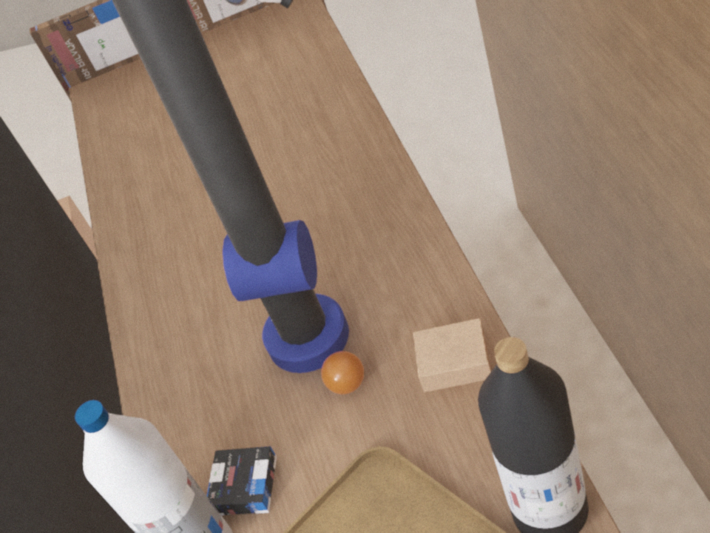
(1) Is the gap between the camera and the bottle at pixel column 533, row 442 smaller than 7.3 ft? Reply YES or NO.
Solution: YES
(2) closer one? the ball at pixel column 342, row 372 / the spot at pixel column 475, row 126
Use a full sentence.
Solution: Of the spot at pixel column 475, row 126 and the ball at pixel column 342, row 372, the one nearer the lens is the ball at pixel column 342, row 372.
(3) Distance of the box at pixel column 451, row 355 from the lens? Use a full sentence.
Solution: The distance between the lens and the box at pixel column 451, row 355 is 4.3 ft.
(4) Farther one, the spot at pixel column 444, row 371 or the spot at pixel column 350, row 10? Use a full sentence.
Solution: Of the spot at pixel column 444, row 371 and the spot at pixel column 350, row 10, the one sitting further away is the spot at pixel column 350, row 10.
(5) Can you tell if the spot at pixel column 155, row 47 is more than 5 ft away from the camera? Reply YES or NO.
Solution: NO
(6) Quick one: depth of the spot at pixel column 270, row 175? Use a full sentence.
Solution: The spot at pixel column 270, row 175 sits 5.5 ft from the camera.
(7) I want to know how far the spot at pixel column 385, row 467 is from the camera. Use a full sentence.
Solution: From the viewpoint of this photo, the spot at pixel column 385, row 467 is 4.1 ft away.
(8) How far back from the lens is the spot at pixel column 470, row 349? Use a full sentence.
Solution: From where the picture was taken, the spot at pixel column 470, row 349 is about 4.2 ft away.
